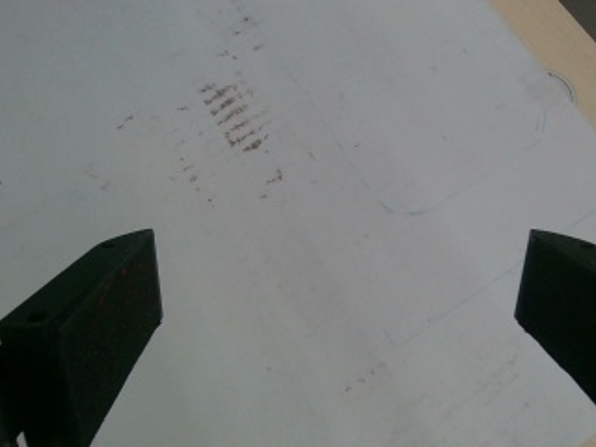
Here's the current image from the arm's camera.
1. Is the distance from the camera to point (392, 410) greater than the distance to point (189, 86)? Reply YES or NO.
NO
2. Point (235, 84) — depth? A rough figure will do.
34 centimeters
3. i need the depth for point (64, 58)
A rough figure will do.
34 centimeters
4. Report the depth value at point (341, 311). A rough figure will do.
30 centimeters
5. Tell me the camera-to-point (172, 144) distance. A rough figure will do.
33 centimeters
